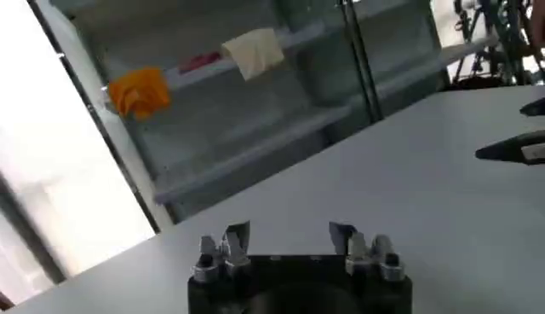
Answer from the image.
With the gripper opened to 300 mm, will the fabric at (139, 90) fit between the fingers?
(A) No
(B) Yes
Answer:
B
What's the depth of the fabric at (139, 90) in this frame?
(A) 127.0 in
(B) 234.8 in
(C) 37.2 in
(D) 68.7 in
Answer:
C
